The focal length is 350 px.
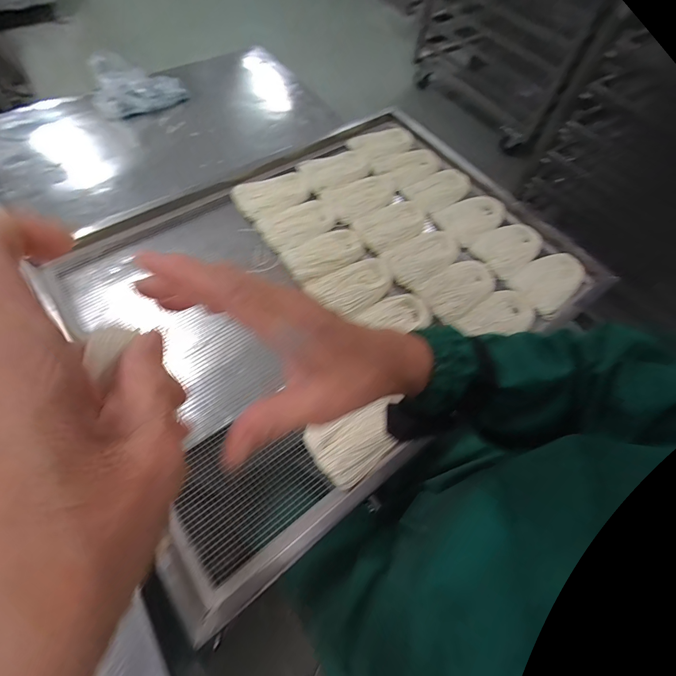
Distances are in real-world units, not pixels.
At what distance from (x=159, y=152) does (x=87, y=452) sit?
841mm

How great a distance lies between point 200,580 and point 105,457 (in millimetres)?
383

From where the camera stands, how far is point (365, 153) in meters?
0.756

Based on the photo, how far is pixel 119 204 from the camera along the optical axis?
0.668 m

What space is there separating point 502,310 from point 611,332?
84.0 centimetres

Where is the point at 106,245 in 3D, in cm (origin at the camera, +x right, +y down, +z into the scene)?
(-40.3, -16.2, 60.4)

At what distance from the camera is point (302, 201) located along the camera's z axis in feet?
2.157

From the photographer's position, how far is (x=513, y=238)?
668 mm

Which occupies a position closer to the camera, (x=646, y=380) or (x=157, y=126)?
(x=646, y=380)

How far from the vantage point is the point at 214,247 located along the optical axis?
24.28 inches

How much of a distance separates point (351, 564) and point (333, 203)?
22.68 inches

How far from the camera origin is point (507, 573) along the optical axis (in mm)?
231

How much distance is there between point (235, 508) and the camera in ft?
1.389

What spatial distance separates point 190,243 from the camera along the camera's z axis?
618 millimetres

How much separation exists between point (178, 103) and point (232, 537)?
934 mm

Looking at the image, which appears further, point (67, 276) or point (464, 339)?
point (67, 276)

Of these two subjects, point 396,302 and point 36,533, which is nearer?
point 36,533

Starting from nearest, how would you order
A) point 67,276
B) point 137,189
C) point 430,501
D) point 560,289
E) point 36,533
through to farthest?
point 36,533 < point 430,501 < point 67,276 < point 560,289 < point 137,189

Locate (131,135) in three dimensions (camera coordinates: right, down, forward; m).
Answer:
(-0.481, -0.471, 0.805)

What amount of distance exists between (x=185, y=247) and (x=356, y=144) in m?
0.429

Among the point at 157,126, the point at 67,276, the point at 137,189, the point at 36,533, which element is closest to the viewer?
the point at 36,533

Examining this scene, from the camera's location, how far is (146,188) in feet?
2.277

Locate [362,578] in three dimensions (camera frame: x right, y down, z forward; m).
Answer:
(0.029, 0.279, 0.402)
